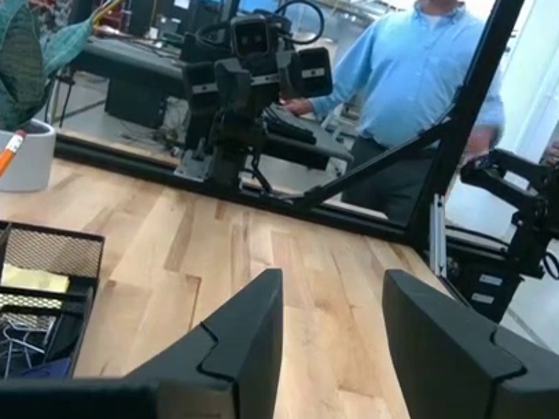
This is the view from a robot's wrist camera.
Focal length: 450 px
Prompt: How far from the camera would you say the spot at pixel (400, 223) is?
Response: 808 millimeters

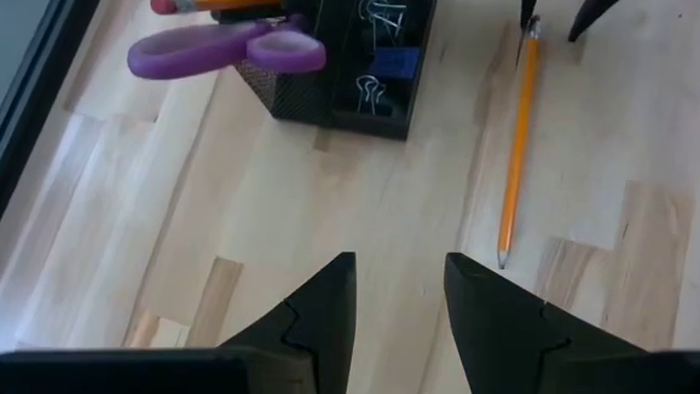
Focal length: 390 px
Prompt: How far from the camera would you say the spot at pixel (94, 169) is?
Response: 334 millimeters

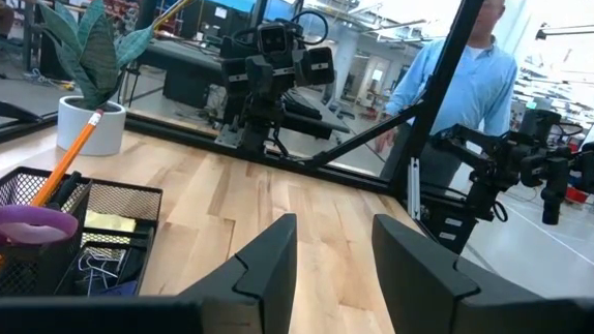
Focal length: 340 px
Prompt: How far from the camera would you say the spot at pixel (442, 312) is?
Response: 62 millimeters

